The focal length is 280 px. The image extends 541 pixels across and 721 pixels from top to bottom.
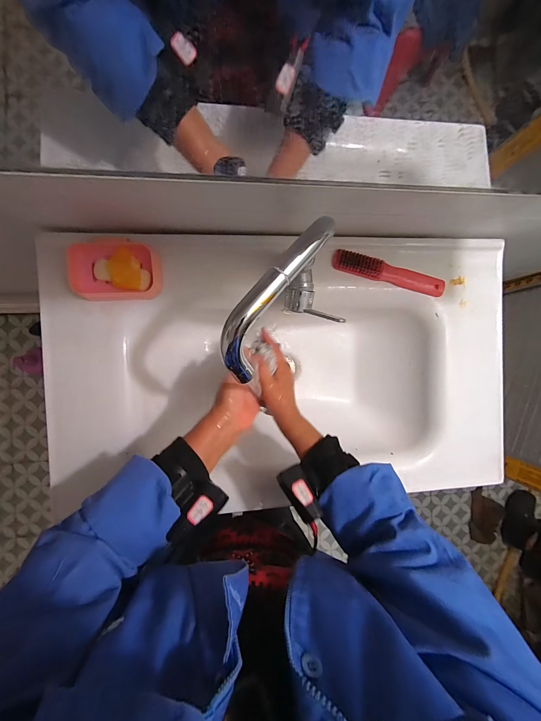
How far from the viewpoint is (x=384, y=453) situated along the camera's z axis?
0.537 metres

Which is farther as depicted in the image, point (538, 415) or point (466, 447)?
point (538, 415)

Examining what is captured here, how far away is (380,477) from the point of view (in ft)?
1.141

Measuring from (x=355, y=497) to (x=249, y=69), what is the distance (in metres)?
0.669

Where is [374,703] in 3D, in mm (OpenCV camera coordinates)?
(63, 209, 172)

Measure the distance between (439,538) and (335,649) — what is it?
14.9 centimetres

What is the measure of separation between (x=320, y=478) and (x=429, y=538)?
13.1cm

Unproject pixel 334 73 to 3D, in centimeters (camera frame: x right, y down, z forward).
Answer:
(8.1, -36.2, 35.6)

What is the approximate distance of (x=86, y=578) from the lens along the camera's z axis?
0.237 meters

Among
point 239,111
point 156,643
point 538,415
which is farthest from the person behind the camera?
point 538,415

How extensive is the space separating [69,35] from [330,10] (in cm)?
30.0

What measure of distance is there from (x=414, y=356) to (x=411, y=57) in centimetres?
122.6

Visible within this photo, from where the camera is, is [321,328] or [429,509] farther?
[429,509]

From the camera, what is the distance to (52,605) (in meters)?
0.217

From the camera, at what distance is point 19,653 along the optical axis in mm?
180

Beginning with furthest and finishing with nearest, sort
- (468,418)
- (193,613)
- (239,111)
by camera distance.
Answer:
(468,418), (239,111), (193,613)

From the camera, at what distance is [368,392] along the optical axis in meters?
0.606

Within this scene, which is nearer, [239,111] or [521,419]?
[239,111]

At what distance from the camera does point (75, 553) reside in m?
0.253

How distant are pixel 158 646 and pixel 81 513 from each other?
160mm

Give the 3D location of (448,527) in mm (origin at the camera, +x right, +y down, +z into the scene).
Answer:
(834, 782, 1325)

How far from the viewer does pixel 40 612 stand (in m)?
0.211

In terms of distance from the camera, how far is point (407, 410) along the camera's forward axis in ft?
1.857
